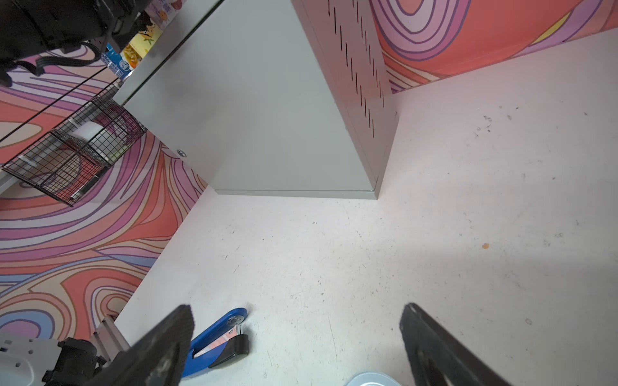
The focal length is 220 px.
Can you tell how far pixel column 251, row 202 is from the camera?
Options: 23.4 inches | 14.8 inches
23.4 inches
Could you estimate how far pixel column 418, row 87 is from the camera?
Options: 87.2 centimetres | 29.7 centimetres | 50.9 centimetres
50.9 centimetres
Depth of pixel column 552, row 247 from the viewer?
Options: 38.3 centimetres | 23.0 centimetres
23.0 centimetres
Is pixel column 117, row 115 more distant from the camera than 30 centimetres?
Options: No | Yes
Yes
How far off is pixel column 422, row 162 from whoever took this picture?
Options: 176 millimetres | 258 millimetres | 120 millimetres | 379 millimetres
379 millimetres
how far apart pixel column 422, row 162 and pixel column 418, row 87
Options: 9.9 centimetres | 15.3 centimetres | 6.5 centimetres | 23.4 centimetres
23.4 centimetres
